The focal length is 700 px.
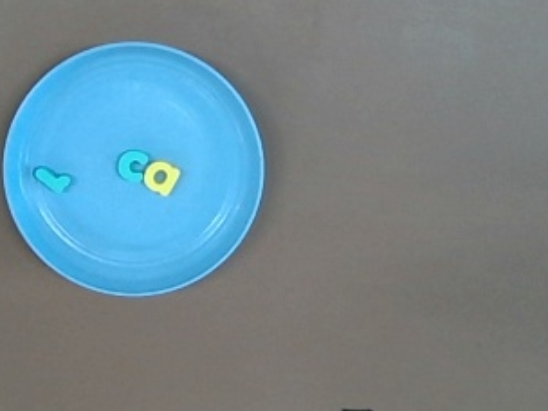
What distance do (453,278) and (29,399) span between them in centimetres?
37.2

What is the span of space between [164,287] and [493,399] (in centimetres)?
31.6

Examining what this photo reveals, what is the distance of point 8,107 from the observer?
51.2 centimetres

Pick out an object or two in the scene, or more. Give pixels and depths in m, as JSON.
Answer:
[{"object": "plate", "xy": [125, 253], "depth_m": 0.552}]

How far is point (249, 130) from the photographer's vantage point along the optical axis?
0.53 metres

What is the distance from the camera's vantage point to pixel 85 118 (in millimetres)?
521

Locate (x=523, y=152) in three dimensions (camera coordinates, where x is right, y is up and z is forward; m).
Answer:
(0.203, 0.045, 0.604)

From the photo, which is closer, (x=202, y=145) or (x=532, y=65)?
(x=202, y=145)

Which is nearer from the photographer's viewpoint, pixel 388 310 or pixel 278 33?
pixel 278 33

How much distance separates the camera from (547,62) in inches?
23.18

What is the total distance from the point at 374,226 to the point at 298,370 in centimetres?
14.0

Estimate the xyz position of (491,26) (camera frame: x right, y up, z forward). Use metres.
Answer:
(0.170, 0.143, 0.572)

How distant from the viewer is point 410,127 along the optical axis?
58.0cm

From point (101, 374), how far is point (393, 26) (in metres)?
0.37

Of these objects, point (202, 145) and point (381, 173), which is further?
point (381, 173)

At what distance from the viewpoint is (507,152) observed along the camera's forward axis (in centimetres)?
60.2

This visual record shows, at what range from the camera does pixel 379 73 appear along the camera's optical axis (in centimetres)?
56.4

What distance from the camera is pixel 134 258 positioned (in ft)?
1.81
